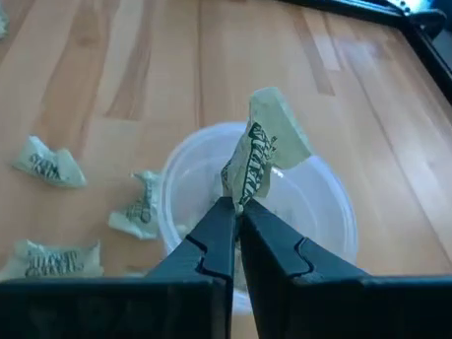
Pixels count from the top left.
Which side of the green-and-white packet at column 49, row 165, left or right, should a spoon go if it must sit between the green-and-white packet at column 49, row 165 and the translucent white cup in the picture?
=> right
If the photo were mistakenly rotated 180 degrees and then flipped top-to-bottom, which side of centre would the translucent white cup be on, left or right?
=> left
